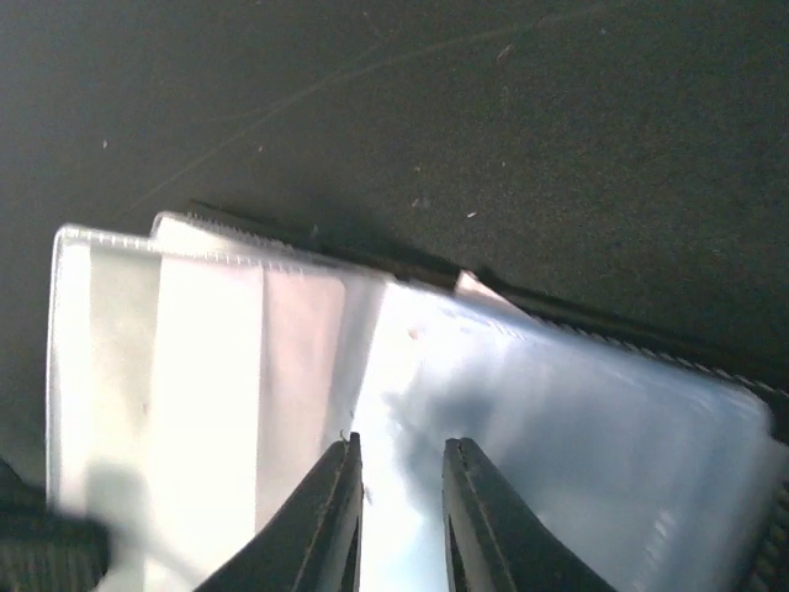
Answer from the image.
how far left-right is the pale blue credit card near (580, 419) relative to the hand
Lining my fingers up with the pale blue credit card near (580, 419) takes a sideways move of 3.2 centimetres right.
